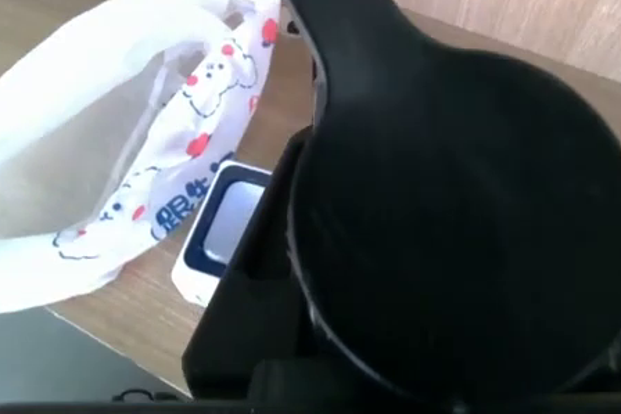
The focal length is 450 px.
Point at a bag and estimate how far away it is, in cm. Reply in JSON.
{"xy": [65, 173], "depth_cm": 43.0}
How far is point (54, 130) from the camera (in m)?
0.454
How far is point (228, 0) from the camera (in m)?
0.444
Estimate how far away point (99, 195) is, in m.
0.421
